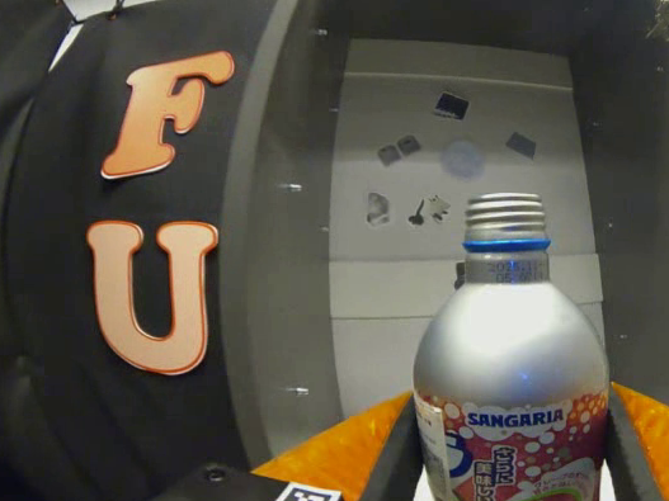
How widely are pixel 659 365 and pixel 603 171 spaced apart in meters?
0.28

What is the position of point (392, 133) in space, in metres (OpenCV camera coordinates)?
(0.070, -0.170, 0.503)

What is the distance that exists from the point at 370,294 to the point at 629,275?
0.977 ft

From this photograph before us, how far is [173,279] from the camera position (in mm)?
680

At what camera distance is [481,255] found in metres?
0.11

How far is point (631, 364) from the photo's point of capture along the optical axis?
0.35m

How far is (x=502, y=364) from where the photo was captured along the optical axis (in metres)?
0.10

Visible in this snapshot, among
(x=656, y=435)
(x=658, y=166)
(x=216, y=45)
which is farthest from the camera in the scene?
(x=216, y=45)

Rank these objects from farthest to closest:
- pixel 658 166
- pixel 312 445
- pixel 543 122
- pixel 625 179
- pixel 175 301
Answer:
pixel 175 301, pixel 543 122, pixel 625 179, pixel 658 166, pixel 312 445

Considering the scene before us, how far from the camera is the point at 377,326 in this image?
1.499ft

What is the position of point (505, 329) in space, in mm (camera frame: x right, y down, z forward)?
(44, 25, 99)

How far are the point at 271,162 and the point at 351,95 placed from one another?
334 mm

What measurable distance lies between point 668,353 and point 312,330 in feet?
1.13

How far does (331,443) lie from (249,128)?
180 millimetres

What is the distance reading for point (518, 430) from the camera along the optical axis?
90 millimetres

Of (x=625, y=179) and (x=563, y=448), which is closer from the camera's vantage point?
(x=563, y=448)

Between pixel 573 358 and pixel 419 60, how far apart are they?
22.01 inches

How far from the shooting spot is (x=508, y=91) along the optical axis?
1.639 ft

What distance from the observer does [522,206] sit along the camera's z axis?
106mm

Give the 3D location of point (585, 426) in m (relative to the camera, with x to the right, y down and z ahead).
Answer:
(0.064, 0.061, 0.090)

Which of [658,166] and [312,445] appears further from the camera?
[658,166]

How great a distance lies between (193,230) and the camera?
27.21 inches

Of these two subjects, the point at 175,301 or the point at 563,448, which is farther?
the point at 175,301
